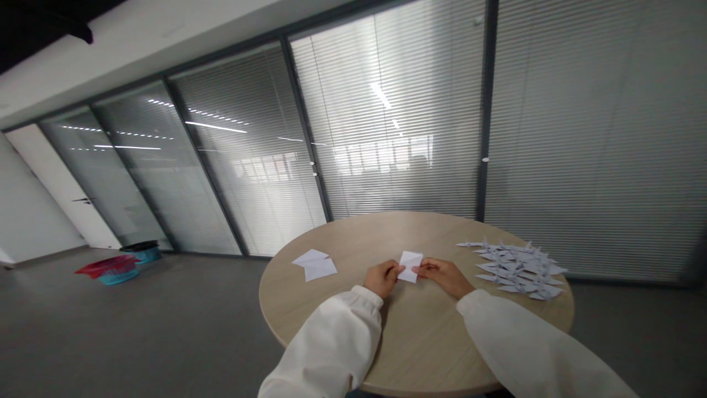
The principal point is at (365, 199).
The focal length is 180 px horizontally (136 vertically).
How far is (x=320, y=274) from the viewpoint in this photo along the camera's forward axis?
0.50 metres

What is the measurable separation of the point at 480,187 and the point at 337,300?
1.15m

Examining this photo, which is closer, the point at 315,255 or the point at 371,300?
the point at 371,300

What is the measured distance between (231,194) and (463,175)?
6.573 feet

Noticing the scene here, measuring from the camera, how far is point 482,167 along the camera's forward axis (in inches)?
41.51

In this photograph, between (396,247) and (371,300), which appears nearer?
(371,300)

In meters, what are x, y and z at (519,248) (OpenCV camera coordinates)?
(0.454, 0.192, 0.520)

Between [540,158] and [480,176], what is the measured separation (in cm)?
33.0

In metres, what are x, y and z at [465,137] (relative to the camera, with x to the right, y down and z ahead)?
(0.567, -0.477, 1.010)

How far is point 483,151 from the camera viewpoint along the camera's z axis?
1.01m

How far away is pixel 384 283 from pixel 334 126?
1239 millimetres

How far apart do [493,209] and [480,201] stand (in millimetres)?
113

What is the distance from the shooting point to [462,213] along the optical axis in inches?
51.46

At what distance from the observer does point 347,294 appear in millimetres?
329

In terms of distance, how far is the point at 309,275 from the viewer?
1.656 ft

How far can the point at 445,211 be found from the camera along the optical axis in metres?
1.34

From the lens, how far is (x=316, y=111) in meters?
1.20

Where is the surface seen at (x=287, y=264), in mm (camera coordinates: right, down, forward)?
(-250, 272, 558)

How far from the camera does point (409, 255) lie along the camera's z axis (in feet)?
1.28

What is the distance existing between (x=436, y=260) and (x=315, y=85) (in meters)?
1.45
